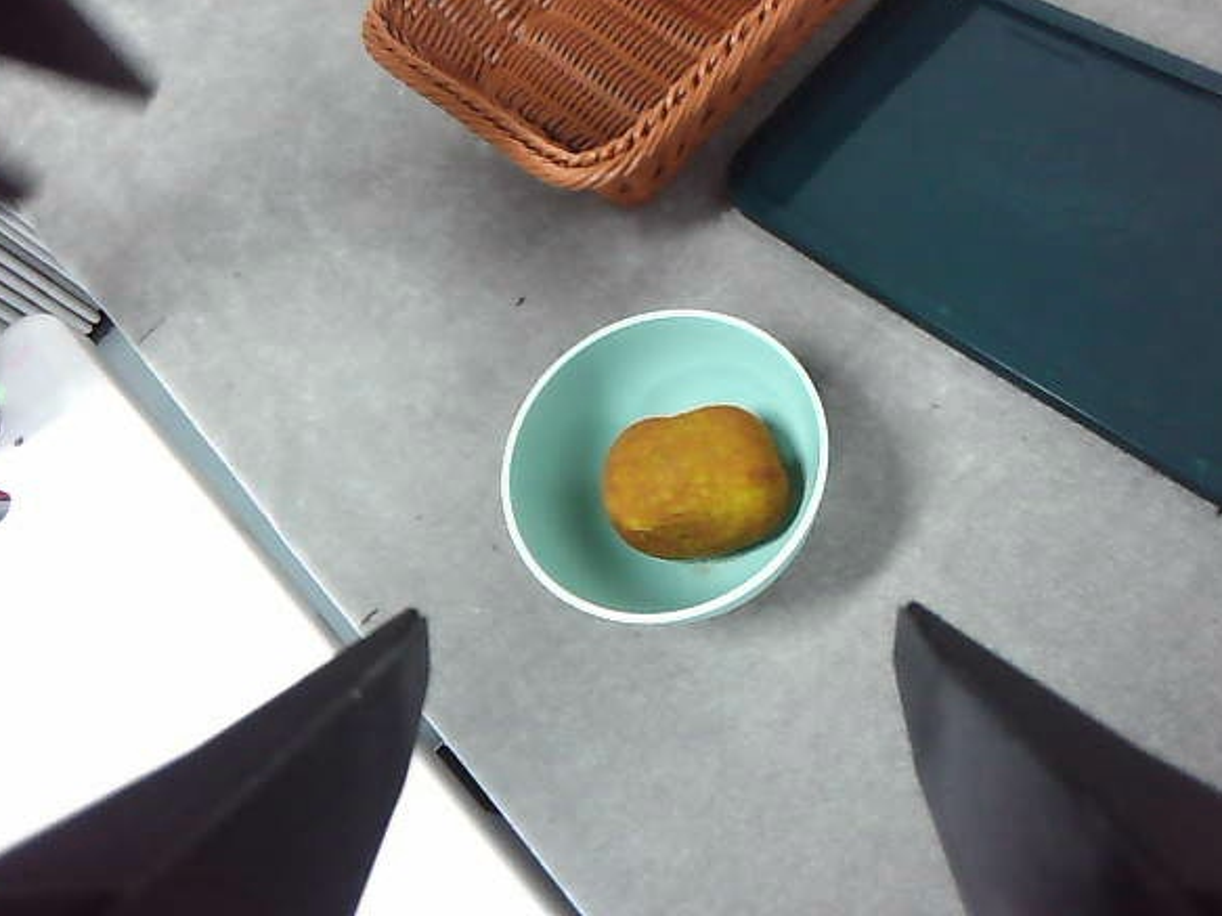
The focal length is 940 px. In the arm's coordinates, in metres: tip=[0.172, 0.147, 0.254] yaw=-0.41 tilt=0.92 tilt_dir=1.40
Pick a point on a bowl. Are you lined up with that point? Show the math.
Bowl: at (550, 478)
Going straight down, the gripper lands at: (859, 824)
Gap right in the image ≈ -0.104 m
Gap up in the image ≈ 0.122 m
Image right, in the arm's axes = (cos(yaw), sin(yaw)) = (cos(-0.41), sin(-0.41)) = (0.917, -0.399)
Image up, in the arm's axes = (-sin(yaw), cos(yaw)) = (0.399, 0.917)
Move = gap right × image right + gap up × image up = -0.104 × (0.917, -0.399) + 0.122 × (0.399, 0.917) = (-0.047, 0.153) m
Target = tip + move = (0.172, 0.147) + (-0.047, 0.153) = (0.125, 0.300) m
Distance to move = √((-0.047)² + 0.153²) = 0.160 m
Lined up (within 0.02 m)? 0.160 ≥ 0.02, so no
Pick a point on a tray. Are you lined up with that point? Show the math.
Tray: at (1063, 225)
Going straight down, the gripper lands at: (859, 824)
Gap right in the image ≈ 0.105 m
Gap up in the image ≈ 0.222 m
Image right, in the arm's axes = (cos(yaw), sin(yaw)) = (cos(-0.41), sin(-0.41)) = (0.917, -0.399)
Image up, in the arm's axes = (-sin(yaw), cos(yaw)) = (0.399, 0.917)
Move = gap right × image right + gap up × image up = 0.105 × (0.917, -0.399) + 0.222 × (0.399, 0.917) = (0.185, 0.162) m
Target = tip + move = (0.172, 0.147) + (0.185, 0.162) = (0.357, 0.309) m
Distance to move = √(0.185² + 0.162²) = 0.246 m
Lined up (within 0.02 m)? 0.246 ≥ 0.02, so no
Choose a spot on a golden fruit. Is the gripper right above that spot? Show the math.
Golden fruit: at (701, 483)
Going straight down, the gripper lands at: (859, 824)
Gap right in the image ≈ -0.041 m
Gap up in the image ≈ 0.109 m
Image right, in the arm's axes = (cos(yaw), sin(yaw)) = (cos(-0.41), sin(-0.41)) = (0.917, -0.399)
Image up, in the arm's axes = (-sin(yaw), cos(yaw)) = (0.399, 0.917)
Move = gap right × image right + gap up × image up = -0.041 × (0.917, -0.399) + 0.109 × (0.399, 0.917) = (0.006, 0.116) m
Target = tip + move = (0.172, 0.147) + (0.006, 0.116) = (0.178, 0.263) m
Distance to move = √(0.006² + 0.116²) = 0.116 m
Lined up (within 0.02 m)? 0.116 ≥ 0.02, so no
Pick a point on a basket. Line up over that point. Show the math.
Basket: at (583, 36)
Going straight down, the gripper lands at: (859, 824)
Gap right in the image ≈ -0.105 m
Gap up in the image ≈ 0.383 m
Image right, in the arm's axes = (cos(yaw), sin(yaw)) = (cos(-0.41), sin(-0.41)) = (0.917, -0.399)
Image up, in the arm's axes = (-sin(yaw), cos(yaw)) = (0.399, 0.917)
Move = gap right × image right + gap up × image up = -0.105 × (0.917, -0.399) + 0.383 × (0.399, 0.917) = (0.057, 0.393) m
Target = tip + move = (0.172, 0.147) + (0.057, 0.393) = (0.229, 0.540) m
Distance to move = √(0.057² + 0.393²) = 0.397 m
Lined up before the move (within 0.02 m)? 0.397 ≥ 0.02, so no
